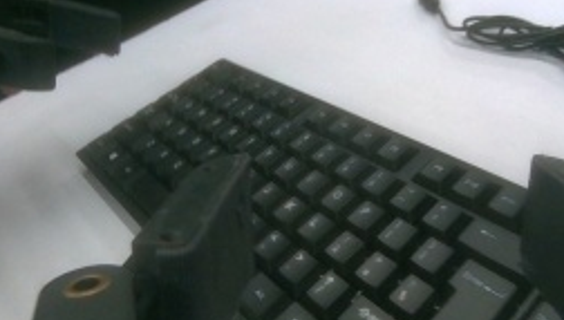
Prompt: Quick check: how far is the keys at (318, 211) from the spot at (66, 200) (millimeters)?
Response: 186 mm

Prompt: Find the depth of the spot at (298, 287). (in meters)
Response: 0.20 m

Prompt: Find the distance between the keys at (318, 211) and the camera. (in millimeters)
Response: 235 mm

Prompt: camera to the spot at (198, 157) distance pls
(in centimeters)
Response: 29 cm

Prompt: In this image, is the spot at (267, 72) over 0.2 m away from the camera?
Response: yes

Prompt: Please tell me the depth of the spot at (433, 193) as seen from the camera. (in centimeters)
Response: 22 cm

